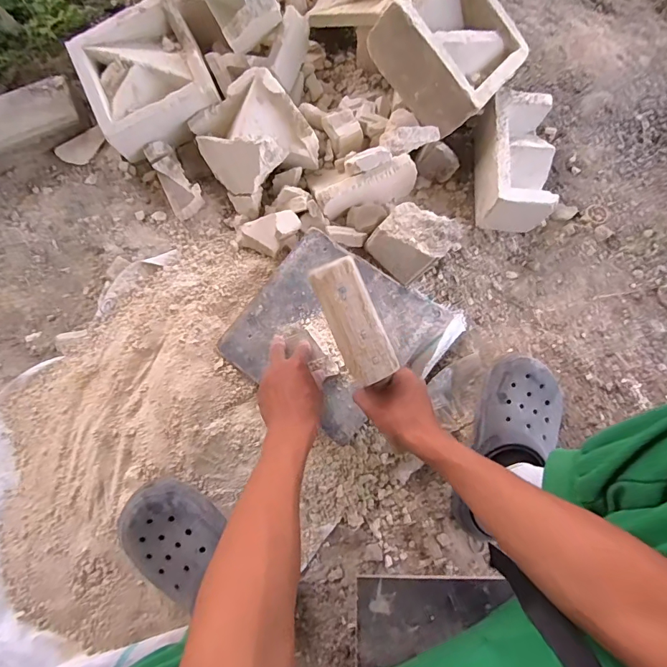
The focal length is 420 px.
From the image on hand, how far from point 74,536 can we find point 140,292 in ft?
1.196

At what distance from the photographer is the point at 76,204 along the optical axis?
75.5cm

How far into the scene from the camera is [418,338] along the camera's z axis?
624mm

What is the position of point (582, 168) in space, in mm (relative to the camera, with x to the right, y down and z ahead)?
(445, -296, 753)

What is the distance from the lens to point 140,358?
623mm

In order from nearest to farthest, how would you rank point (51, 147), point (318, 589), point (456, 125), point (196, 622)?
point (196, 622)
point (318, 589)
point (456, 125)
point (51, 147)

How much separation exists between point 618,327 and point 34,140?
3.408ft

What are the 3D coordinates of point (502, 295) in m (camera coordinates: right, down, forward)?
(0.288, -0.064, 0.717)

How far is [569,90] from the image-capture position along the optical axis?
0.770m

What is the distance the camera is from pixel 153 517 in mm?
514

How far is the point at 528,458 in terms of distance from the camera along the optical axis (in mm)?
549

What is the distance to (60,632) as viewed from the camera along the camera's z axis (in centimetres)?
58.8

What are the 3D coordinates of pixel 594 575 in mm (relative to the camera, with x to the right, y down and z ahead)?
(193, 180, 312)

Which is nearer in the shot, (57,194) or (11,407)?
(11,407)

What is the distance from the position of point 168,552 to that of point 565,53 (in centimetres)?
105.6

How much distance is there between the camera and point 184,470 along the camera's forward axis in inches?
23.12

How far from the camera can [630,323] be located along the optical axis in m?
0.693

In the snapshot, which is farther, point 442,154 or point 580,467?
point 442,154

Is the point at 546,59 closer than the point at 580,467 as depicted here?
No

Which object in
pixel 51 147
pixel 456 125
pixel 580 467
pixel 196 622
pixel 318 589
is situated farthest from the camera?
pixel 51 147

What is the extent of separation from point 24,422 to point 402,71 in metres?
0.810

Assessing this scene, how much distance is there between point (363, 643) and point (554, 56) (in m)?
1.004

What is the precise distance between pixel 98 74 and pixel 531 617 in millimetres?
967
